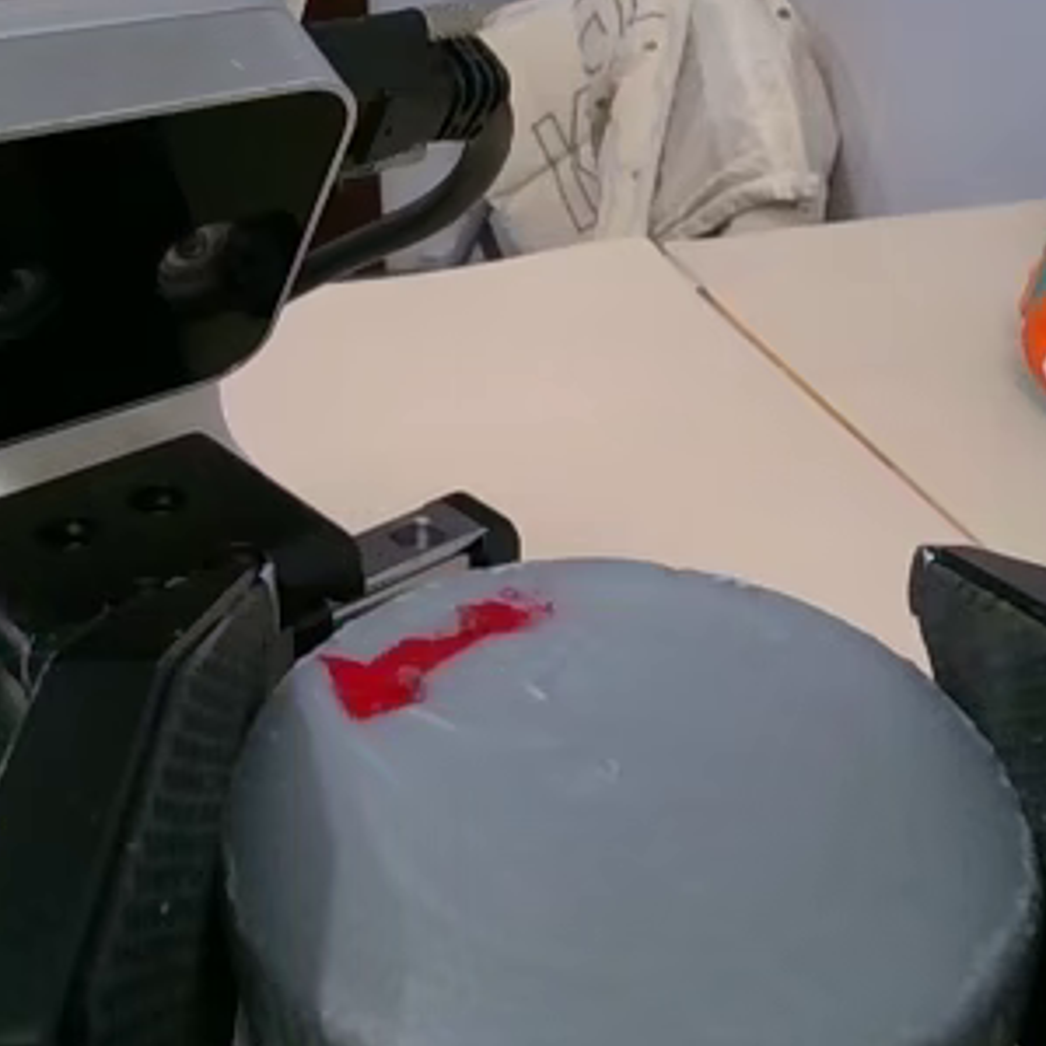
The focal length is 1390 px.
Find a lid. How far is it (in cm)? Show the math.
Location: (638, 883)
Edges: (233, 868), (1034, 941)
Size in the image = √((1034 − 233)² + (941 − 868)²) = 804 px
Physical size ≈ 4.3 cm
Depth = focal length × physical size / size in the image = 1390 × 4.3 / 804 = 7.4 cm
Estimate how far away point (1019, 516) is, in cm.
48.7
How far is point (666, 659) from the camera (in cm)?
8.9
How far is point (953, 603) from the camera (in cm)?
9.4
